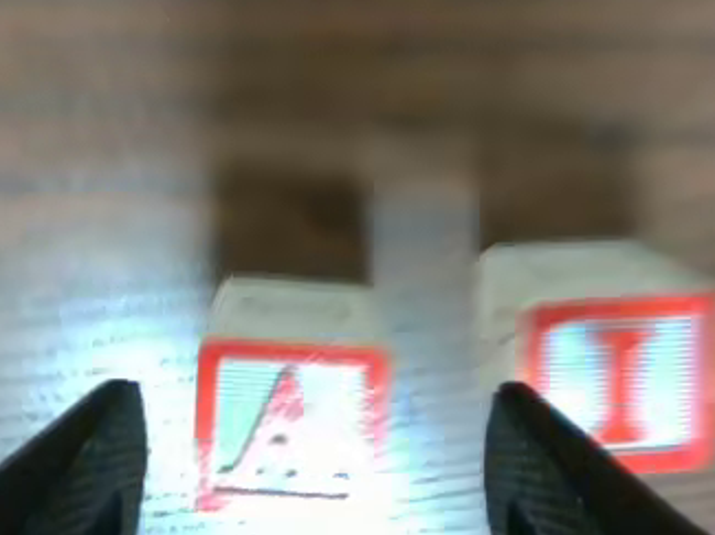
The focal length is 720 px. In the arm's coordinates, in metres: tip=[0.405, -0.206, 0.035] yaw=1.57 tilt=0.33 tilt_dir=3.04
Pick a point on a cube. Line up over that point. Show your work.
Cube: pixel (287, 421)
Going straight down, the gripper lands at: (299, 371)
Offset right in the picture: about -0.002 m
Offset up in the picture: about -0.009 m
Picture right, in the arm's axes = (cos(yaw), sin(yaw)) = (cos(1.57), sin(1.57)) = (0.001, 1.000)
Picture up, in the arm's axes = (-sin(yaw), cos(yaw)) = (-1.000, 0.001)
Move = offset right * picture right + offset up * picture up = -0.002 * (0.001, 1.000) + (-0.009) * (-1.000, 0.001) = (0.009, -0.002) m
New position = tip + move = (0.405, -0.206) + (0.009, -0.002) = (0.414, -0.208) m
Length of the move = sqrt(0.009^2 + (-0.002)^2) = 0.009 m
Already lined up (within 0.02 m)? 0.009 < 0.02, so yes
